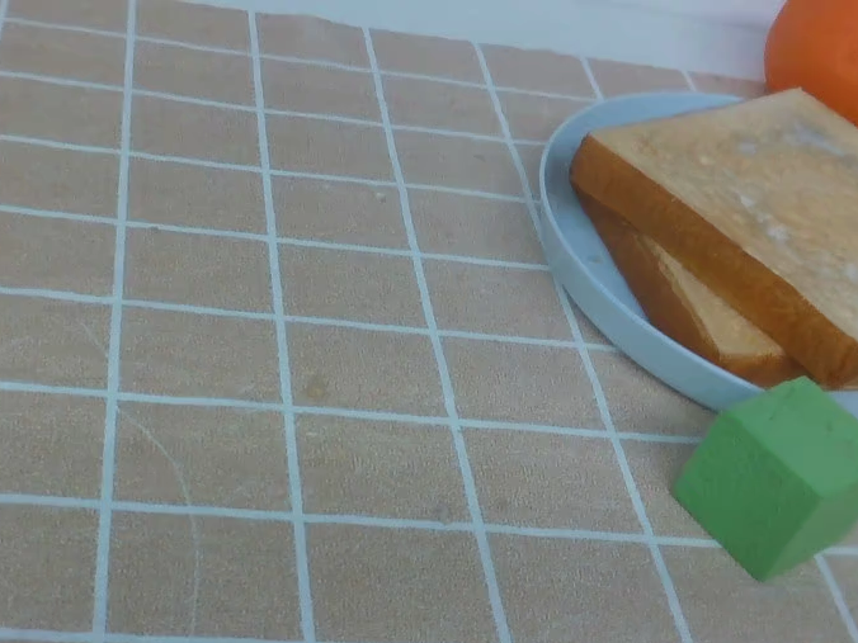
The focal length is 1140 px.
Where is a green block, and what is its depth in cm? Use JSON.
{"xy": [783, 474], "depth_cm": 28.7}
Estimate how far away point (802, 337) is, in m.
0.338
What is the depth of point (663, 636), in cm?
28.5
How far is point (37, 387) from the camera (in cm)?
30.4
